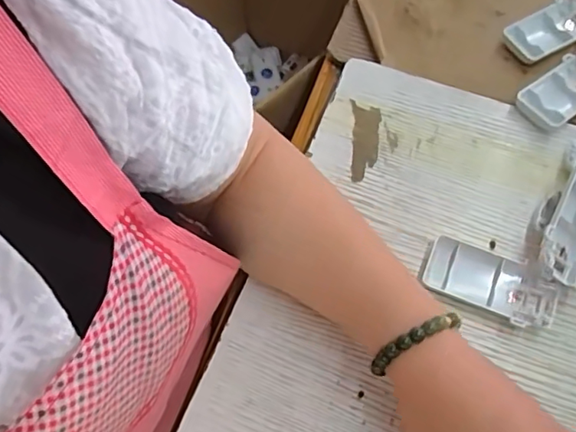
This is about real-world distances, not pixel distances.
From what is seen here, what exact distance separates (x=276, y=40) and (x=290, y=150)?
0.579 meters

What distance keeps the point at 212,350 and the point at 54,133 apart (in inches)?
8.59

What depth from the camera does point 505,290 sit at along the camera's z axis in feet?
1.314

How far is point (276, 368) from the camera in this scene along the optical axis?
0.386 metres

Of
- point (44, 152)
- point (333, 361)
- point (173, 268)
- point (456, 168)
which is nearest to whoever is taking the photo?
point (44, 152)

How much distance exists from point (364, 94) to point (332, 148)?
63 millimetres

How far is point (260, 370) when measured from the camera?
384 mm

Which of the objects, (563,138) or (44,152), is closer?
(44,152)

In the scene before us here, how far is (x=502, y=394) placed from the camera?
0.299 m

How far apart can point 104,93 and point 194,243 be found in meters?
0.115

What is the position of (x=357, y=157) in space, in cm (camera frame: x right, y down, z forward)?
(5.9, -5.0, 46.1)

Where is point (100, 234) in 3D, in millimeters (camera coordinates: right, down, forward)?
(-87, 9, 255)

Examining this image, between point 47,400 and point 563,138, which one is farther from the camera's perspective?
point 563,138

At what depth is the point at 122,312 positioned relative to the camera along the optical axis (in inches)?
10.43

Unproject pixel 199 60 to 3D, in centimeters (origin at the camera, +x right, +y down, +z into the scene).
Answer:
(-5.1, -8.9, 31.2)

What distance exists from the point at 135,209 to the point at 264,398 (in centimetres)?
17.7

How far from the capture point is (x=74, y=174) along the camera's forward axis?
0.781ft

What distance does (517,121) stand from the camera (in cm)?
47.2

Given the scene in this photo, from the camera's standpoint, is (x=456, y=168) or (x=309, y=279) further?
(x=456, y=168)

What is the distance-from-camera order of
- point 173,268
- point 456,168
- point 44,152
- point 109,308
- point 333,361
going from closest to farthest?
point 44,152 → point 109,308 → point 173,268 → point 333,361 → point 456,168

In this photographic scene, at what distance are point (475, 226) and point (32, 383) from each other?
1.081ft

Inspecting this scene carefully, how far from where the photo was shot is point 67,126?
0.230 m

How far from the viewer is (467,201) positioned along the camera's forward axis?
0.442 metres
